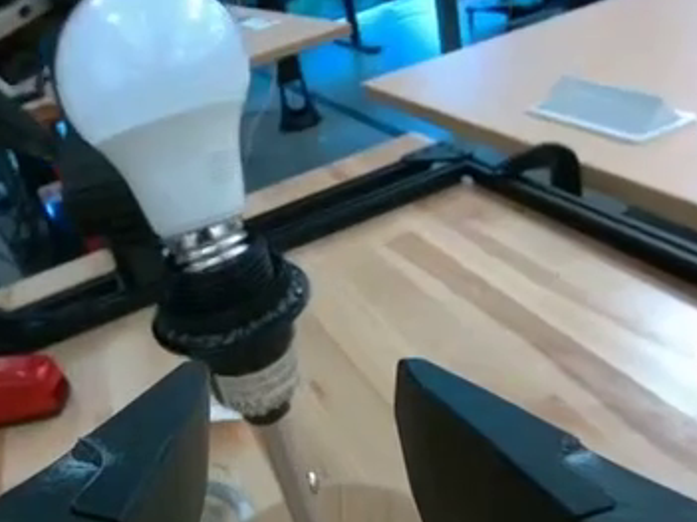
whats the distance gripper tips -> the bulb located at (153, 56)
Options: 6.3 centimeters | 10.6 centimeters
10.6 centimeters

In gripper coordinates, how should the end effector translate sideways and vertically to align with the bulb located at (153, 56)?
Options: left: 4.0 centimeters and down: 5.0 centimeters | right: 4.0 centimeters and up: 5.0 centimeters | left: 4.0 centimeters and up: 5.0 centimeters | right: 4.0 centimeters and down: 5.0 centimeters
left: 4.0 centimeters and up: 5.0 centimeters

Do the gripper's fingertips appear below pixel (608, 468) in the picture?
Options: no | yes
no

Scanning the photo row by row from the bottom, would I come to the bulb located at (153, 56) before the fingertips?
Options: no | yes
no

